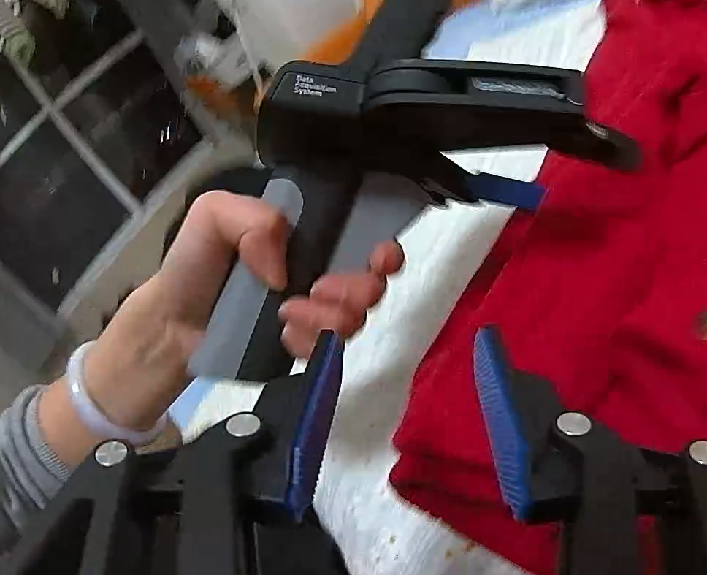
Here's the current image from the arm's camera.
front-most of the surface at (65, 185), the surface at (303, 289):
the surface at (303, 289)
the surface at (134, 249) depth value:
2.57 m
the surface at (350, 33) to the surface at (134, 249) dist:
1.98 m
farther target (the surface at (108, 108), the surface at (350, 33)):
the surface at (108, 108)
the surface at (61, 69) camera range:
2.20 m
